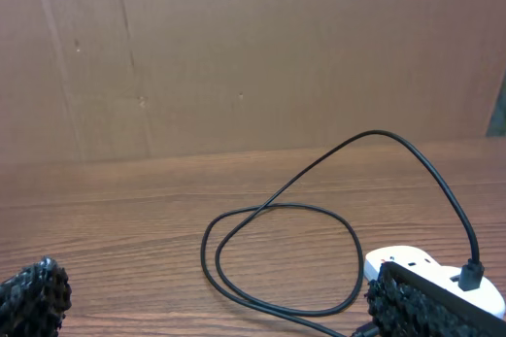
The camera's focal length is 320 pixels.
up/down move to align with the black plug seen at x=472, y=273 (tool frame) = 10.1cm down
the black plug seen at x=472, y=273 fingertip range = 23.4cm
